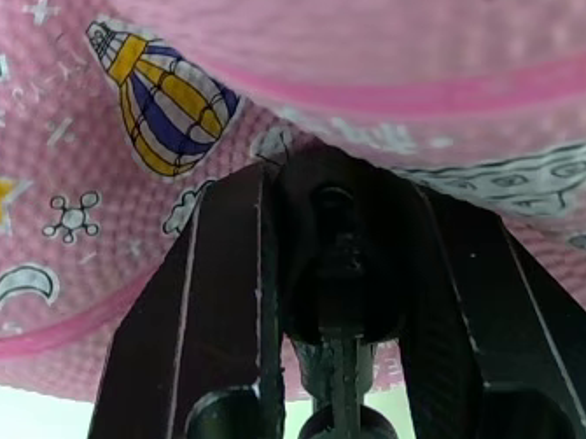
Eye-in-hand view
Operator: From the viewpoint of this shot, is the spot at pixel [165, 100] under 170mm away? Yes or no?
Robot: Yes.
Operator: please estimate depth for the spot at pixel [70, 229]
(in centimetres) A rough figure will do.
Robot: About 8cm.
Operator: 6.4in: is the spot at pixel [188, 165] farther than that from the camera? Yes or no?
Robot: No.
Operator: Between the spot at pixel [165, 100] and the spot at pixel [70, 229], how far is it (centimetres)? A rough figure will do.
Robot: About 2cm.
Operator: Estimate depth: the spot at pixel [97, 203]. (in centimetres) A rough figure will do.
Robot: About 9cm.
